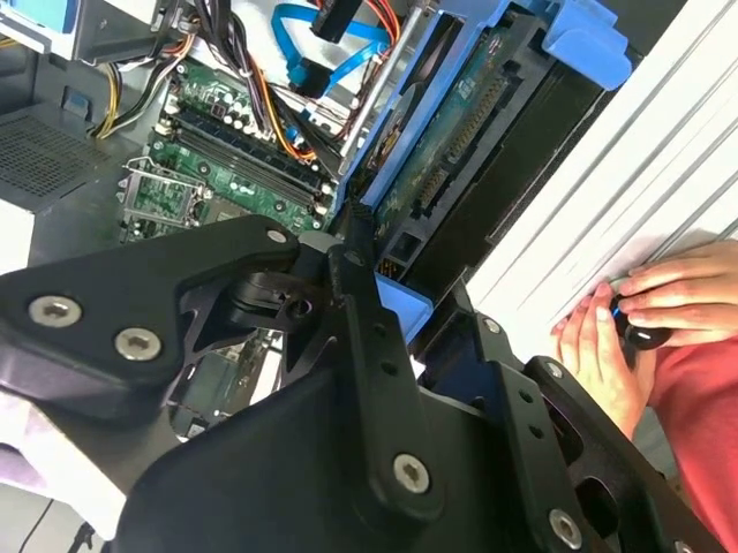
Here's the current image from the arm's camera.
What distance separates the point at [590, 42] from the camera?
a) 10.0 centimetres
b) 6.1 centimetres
a

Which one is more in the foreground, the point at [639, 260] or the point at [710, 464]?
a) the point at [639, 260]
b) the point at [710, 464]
a

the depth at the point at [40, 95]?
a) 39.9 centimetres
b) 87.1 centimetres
a

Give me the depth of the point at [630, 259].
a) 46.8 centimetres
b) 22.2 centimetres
a

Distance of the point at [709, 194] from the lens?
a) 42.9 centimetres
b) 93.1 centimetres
a

